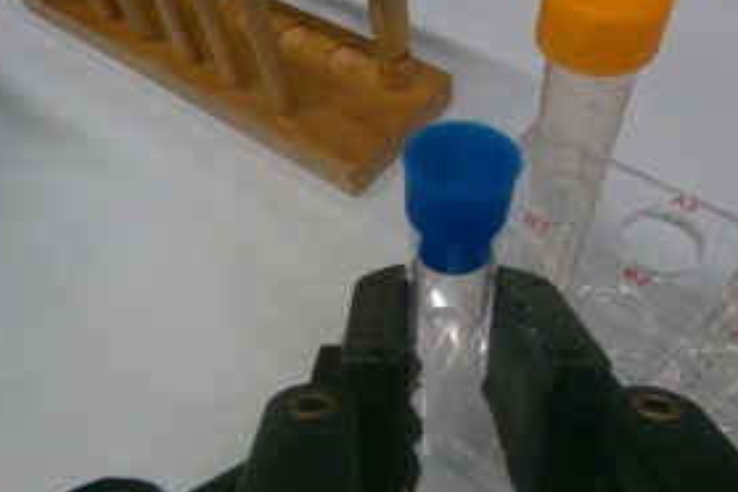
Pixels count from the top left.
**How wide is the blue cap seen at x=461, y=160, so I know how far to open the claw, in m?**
I'd put it at 0.012 metres.

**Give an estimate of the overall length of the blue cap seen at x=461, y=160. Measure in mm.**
20 millimetres, roughly.

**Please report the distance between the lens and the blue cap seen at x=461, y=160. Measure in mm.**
Maybe 67 millimetres.

